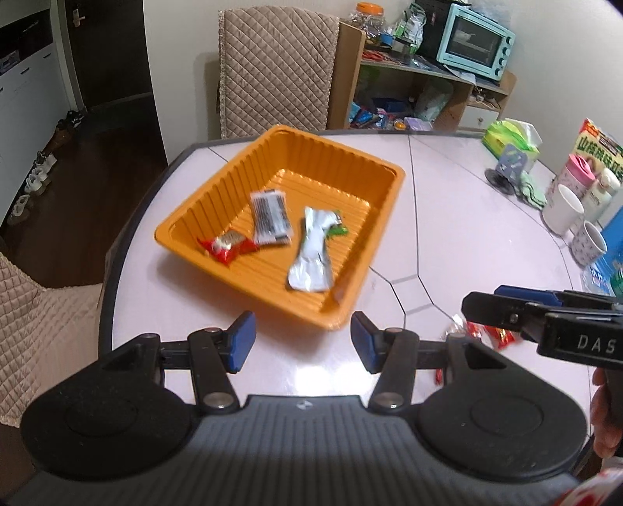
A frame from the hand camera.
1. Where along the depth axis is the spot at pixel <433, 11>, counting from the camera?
Approx. 81.2 centimeters
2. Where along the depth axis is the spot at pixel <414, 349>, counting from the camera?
Approx. 8.9 centimeters
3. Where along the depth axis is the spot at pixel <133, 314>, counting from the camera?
Approx. 28.9 centimeters
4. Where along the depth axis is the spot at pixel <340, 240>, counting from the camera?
Approx. 38.2 centimeters
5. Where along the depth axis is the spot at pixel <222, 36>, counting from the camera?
Approx. 76.9 centimeters
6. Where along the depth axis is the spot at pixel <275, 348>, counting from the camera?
Approx. 28.8 centimeters
